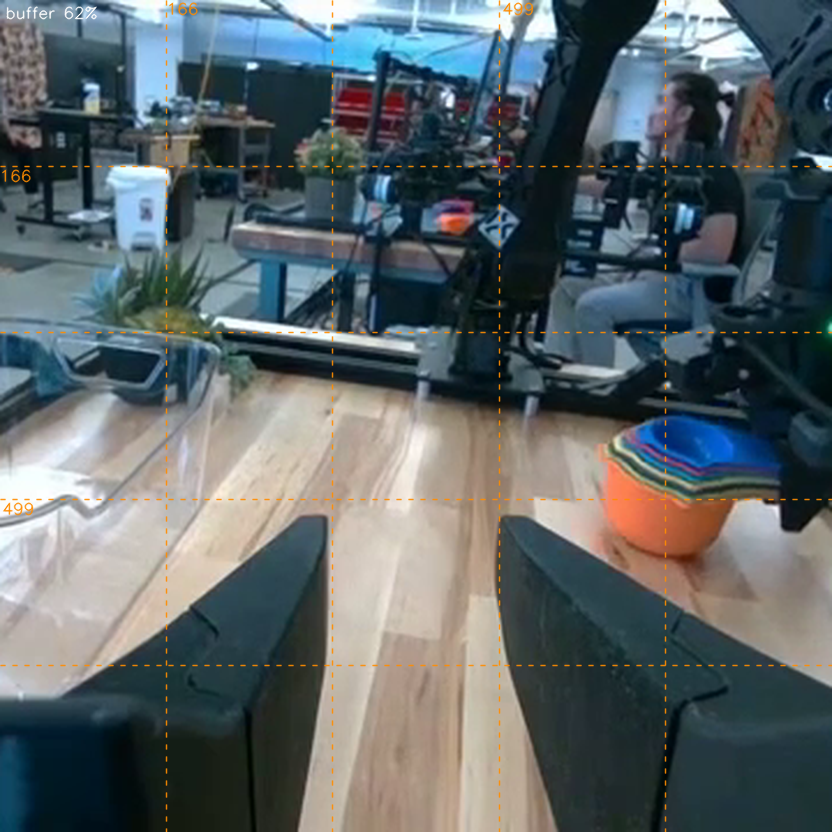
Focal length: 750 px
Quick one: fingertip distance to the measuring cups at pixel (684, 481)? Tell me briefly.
0.405 m, roughly.
